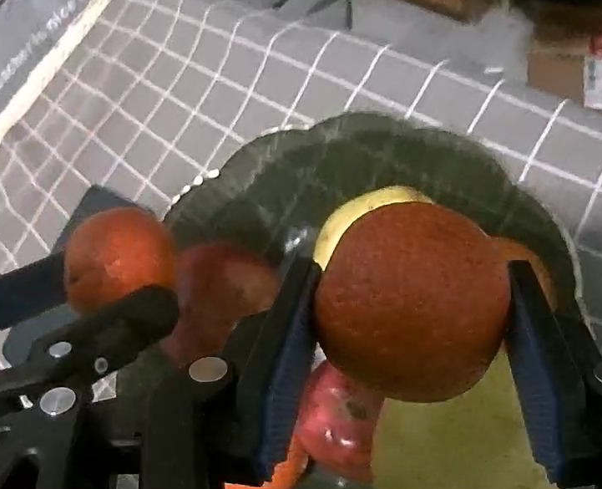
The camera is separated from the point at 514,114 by 10.6 inches.
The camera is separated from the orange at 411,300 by 3.7 inches.
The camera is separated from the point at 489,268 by 3.8 inches.
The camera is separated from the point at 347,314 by 3.9 inches.
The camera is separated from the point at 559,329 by 3.3 inches.
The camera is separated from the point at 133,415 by 3.1 inches.
